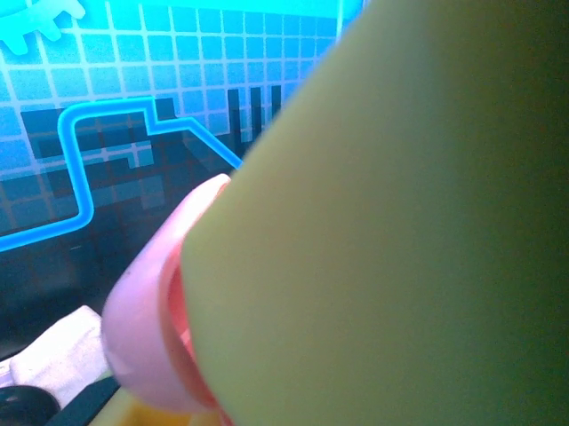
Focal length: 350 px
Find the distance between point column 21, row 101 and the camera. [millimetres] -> 366
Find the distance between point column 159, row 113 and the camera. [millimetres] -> 466
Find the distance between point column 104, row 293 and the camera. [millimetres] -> 496
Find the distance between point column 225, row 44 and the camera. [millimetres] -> 497
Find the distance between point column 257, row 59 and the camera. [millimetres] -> 539
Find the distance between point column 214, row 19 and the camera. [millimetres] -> 475
